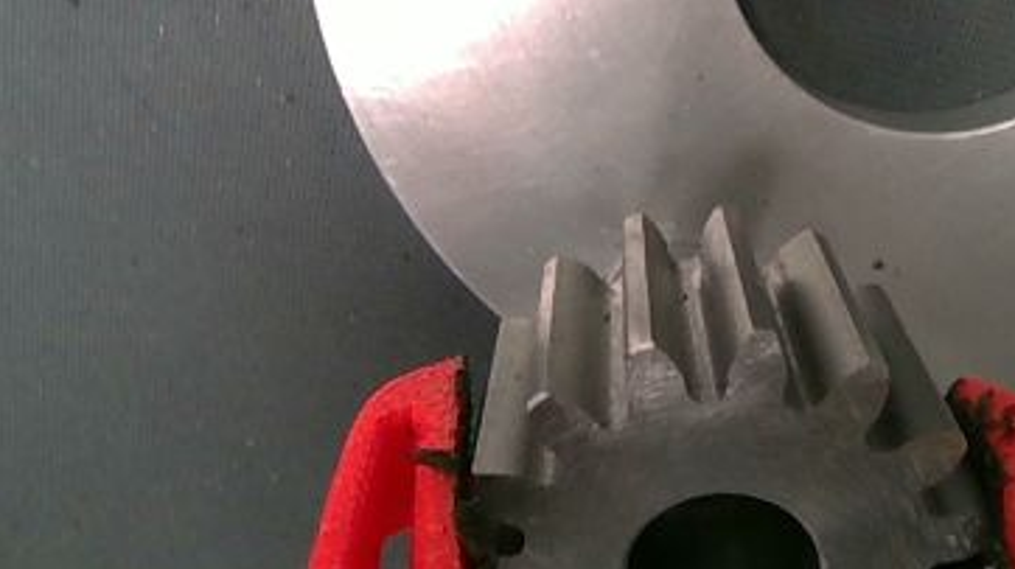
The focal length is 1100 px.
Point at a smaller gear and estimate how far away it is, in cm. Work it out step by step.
Location: (719, 567)
Opposite edges: (480, 512), (964, 479)
Apparent size = √((964 - 480)² + (512 - 479)²) = 485 px
Actual size ≈ 3.7 cm
Depth = focal length · actual size / apparent size = 1100 · 3.7 / 485 = 8.4 cm
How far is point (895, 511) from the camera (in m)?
0.08
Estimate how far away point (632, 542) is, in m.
0.08
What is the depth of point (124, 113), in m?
0.13
